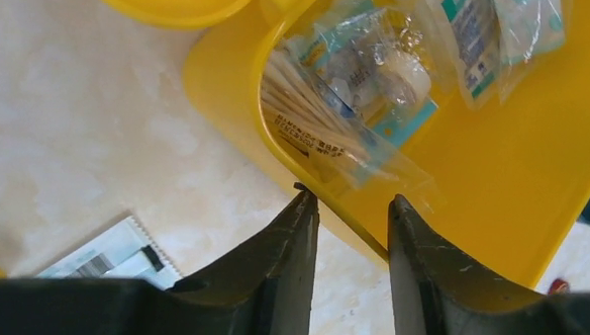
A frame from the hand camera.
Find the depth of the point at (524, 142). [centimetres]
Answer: Its depth is about 21.1 cm.
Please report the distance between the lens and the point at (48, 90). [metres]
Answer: It's 0.203 m away.
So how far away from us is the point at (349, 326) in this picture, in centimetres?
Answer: Roughly 30.3 cm from the viewpoint.
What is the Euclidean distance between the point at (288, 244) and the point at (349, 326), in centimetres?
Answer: Somewhere around 22.8 cm.
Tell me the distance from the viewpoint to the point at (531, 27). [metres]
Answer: Close to 0.228 m.
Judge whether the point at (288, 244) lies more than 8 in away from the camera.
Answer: no
